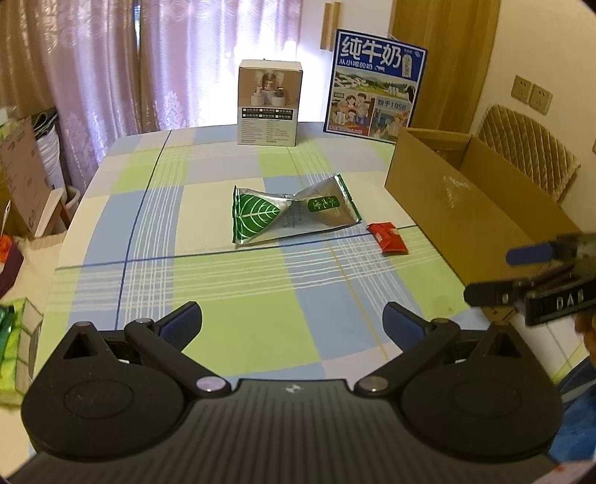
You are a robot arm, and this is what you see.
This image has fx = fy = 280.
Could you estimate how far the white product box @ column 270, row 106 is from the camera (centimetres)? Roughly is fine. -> 53cm.
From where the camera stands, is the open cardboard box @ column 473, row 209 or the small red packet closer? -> The open cardboard box.
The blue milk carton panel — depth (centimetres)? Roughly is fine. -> 57cm.
